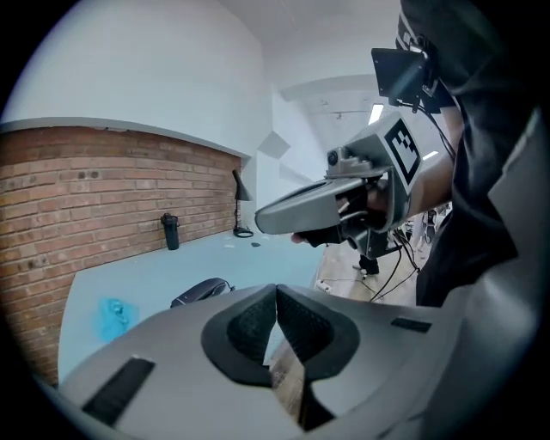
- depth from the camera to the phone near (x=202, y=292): 0.291 metres
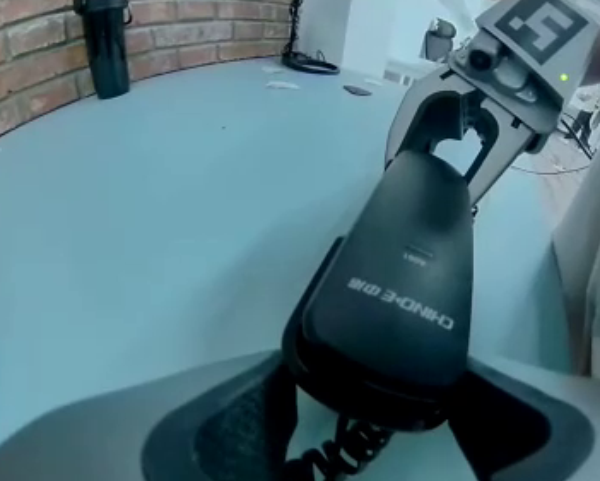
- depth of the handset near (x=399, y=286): 0.096 metres
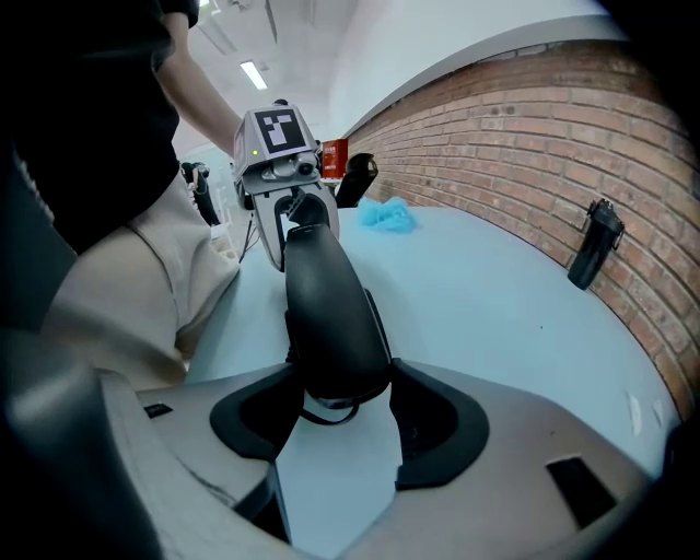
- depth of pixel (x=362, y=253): 0.303 metres
